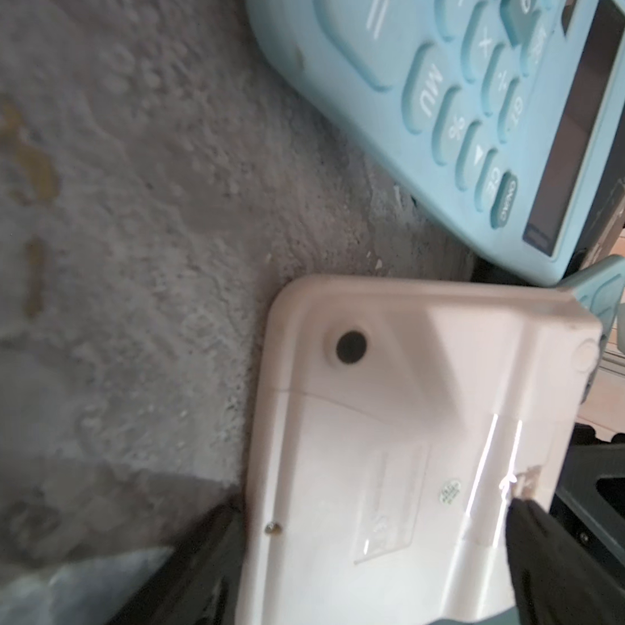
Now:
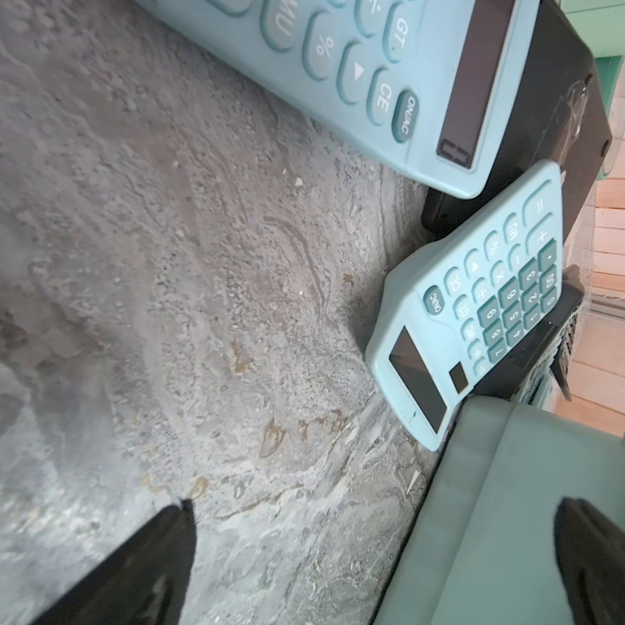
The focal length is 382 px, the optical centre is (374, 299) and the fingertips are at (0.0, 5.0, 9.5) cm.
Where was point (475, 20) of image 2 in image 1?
[571, 97]
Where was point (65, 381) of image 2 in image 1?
[101, 563]
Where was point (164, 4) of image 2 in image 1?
[311, 72]
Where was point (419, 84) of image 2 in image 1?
[519, 167]
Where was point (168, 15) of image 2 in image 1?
[311, 85]
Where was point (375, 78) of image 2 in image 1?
[488, 161]
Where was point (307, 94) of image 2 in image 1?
[426, 179]
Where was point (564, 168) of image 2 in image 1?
[602, 245]
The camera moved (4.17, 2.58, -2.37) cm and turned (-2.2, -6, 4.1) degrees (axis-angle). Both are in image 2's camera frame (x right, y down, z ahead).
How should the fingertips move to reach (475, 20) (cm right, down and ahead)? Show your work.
In image 1: (571, 97)
Lens distortion: small
With the camera's turn undone = (571, 97) rotated by (2.2, 6, -4.1) degrees = (613, 48)
Parallax in x = 613 − 475 = 138 px
Pixels from centre = 613 − 374 = 239 px
Depth = (focal length × move right − pixels from centre × move ahead) ÷ parallax = (382 × 4.17 − 239 × (-2.37)) ÷ 138 = (1592.94 − (-566.43)) ÷ 138 = 2159.37 ÷ 138 = 15.6 cm
Right of the camera ≈ 4.2 cm
Down from the camera ≈ -10.6 cm
From the fingertips = (right, down, depth) − fingertips = (4.2, -10.6, 15.6) − (0.0, 5.0, 9.5) = (4.2, -15.6, 6.1) cm
Between the fingers? no
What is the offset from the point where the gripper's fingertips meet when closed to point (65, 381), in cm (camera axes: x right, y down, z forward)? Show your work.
In image 1: (101, 563)
Lens distortion: small
With the camera's turn undone = (101, 563) rotated by (2.2, 6, -4.1) degrees = (180, 542)
Parallax in y = 542 − 381 = 161 px
Pixels from centre = 542 − 299 = 243 px
Depth = (focal length × move down − pixels from centre × move ahead) ÷ parallax = (382 × 2.58 − 243 × (-2.37)) ÷ 161 = (985.56 − (-575.91)) ÷ 161 = 1561.47 ÷ 161 = 9.7 cm
Right of the camera = (x − centre x) × depth ÷ focal length = (65 − 374) × 9.7 ÷ 382 = -7.8 cm
Down from the camera = (y − centre y) × depth ÷ focal length = (381 − 299) × 9.7 ÷ 382 = 2.1 cm
From the fingertips = (right, down, depth) − fingertips = (-7.8, 2.1, 9.7) − (0.0, 5.0, 9.5) = (-7.8, -2.9, 0.2) cm
Between the fingers? no
